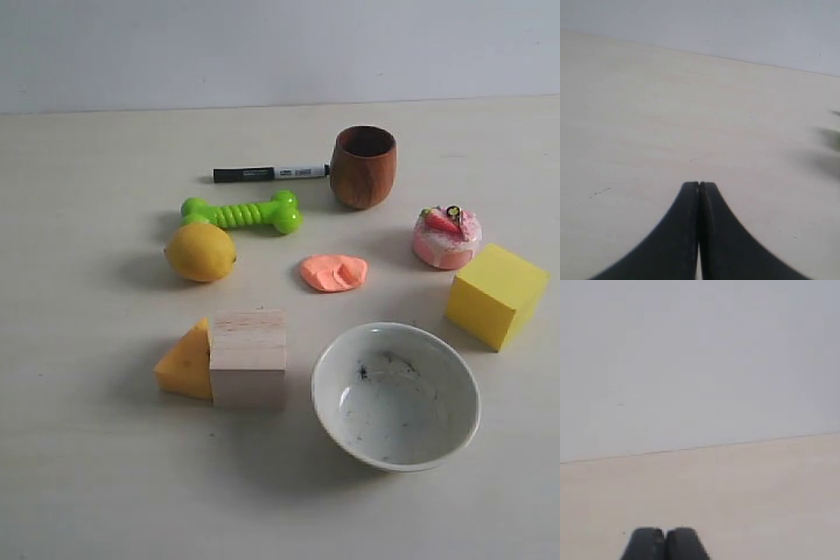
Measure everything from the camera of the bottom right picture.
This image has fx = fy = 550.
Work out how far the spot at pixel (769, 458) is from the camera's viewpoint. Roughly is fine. 712 millimetres
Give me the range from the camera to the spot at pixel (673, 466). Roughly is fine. 692 millimetres
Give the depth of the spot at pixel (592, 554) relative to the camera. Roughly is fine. 564 millimetres
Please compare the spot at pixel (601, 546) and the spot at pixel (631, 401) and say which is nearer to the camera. the spot at pixel (601, 546)
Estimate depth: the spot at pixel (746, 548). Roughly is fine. 581 millimetres
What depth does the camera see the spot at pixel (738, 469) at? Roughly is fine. 690 millimetres
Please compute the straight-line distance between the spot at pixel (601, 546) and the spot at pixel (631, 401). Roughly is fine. 178 millimetres
